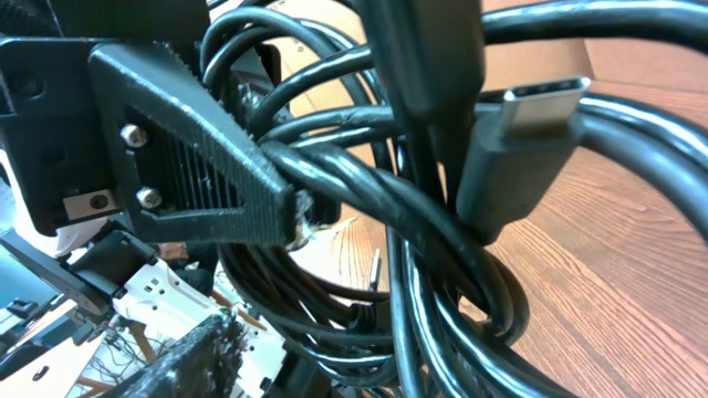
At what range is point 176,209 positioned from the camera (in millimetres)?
117

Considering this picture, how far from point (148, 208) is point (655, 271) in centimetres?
54.0

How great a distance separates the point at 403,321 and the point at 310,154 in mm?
43

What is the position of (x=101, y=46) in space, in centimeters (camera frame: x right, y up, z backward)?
(-7.1, 4.2, -10.0)

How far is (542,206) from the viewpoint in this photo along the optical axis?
2.036ft

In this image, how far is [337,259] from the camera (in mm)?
866

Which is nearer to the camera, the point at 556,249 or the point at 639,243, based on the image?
the point at 639,243

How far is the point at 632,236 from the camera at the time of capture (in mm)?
482

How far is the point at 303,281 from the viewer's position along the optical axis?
125 mm

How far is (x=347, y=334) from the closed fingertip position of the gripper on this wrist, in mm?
28

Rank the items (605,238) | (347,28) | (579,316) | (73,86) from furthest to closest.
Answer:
(347,28) → (605,238) → (579,316) → (73,86)

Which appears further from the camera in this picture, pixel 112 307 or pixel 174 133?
pixel 112 307

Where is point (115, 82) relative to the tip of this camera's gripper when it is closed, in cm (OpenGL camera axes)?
(-6.5, 6.7, -0.4)

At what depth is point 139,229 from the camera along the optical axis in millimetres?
123

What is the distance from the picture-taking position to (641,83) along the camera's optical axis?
2.382 ft

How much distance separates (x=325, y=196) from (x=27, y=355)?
2754 mm

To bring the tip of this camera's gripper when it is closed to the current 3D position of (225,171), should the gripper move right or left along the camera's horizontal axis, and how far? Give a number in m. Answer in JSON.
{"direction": "left", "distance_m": 0.031}

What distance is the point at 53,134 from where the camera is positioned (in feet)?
0.36

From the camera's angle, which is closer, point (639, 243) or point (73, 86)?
point (73, 86)

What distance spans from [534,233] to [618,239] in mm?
115

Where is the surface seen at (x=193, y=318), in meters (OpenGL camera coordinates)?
(-0.174, -0.134, -0.393)

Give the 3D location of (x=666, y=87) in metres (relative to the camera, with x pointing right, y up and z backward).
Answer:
(0.596, 0.207, -0.674)

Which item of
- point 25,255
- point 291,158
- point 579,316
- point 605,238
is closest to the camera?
point 291,158

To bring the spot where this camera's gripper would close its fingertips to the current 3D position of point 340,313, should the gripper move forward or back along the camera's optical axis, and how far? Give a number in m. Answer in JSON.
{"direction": "forward", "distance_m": 0.032}

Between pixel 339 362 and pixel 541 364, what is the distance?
397 millimetres

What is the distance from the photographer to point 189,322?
0.39 meters

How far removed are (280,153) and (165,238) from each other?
6.3 centimetres
